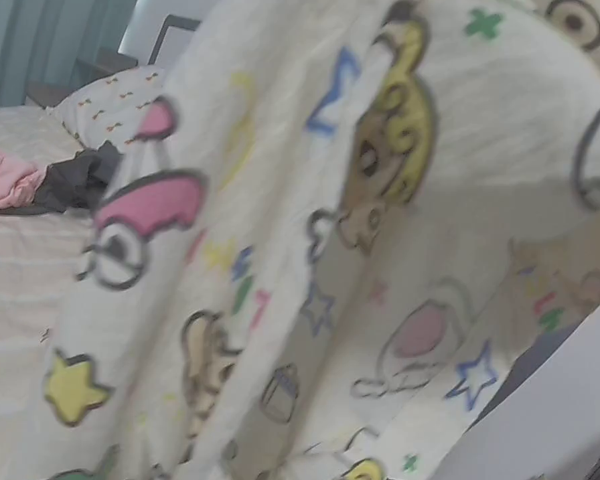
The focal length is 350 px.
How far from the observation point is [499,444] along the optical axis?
643 mm

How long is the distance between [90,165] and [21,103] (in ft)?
3.94

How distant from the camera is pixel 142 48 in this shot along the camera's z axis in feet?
4.23

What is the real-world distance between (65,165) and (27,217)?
0.359 feet

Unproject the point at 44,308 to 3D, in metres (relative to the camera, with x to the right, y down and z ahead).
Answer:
(-0.304, 0.073, 0.339)

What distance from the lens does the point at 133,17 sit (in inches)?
52.76

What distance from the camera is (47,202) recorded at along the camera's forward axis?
1.658ft

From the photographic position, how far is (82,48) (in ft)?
4.27

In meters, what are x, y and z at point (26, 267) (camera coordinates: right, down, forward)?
(-0.365, 0.022, 0.378)

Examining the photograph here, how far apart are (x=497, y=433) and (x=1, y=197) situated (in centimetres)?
104.7

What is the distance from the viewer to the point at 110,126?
83.0 centimetres

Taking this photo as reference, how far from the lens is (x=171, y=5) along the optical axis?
119.3 centimetres

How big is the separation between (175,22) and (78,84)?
62.2cm

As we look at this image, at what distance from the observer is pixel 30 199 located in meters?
0.48

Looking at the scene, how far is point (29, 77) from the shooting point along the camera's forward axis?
1179 millimetres

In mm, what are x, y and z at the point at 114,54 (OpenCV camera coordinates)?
(-743, -841, 1311)
